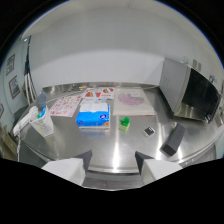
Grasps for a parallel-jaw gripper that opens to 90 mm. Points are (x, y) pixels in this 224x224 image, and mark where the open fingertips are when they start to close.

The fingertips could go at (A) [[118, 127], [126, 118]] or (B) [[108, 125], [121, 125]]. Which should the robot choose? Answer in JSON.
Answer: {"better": "A", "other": "finger_hits_object"}

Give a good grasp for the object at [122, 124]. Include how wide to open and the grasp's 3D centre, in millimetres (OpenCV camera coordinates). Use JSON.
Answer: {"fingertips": [[117, 124], [130, 124]], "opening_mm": 52, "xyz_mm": [48, 47, 338]}

